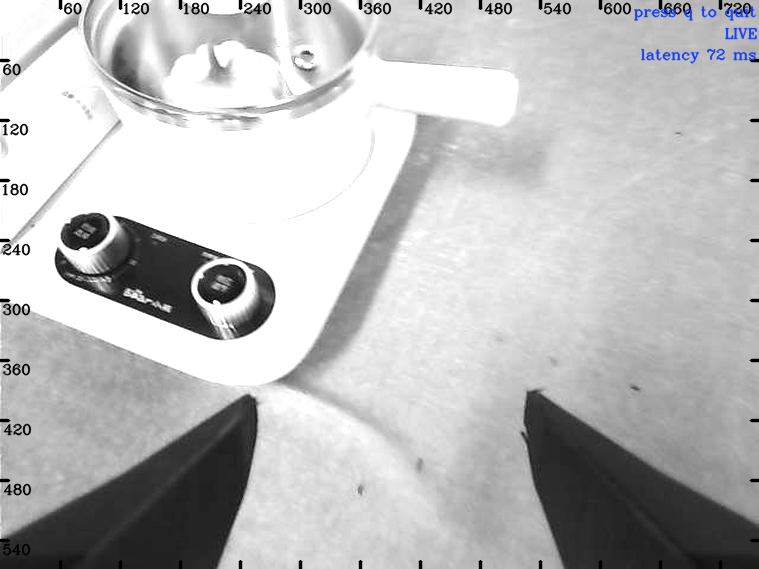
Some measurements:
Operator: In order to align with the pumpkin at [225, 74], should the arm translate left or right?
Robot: left
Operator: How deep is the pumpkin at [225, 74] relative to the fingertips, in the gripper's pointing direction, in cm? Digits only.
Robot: 24.0
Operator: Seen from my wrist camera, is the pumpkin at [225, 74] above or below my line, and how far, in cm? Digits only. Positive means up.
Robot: 7.2
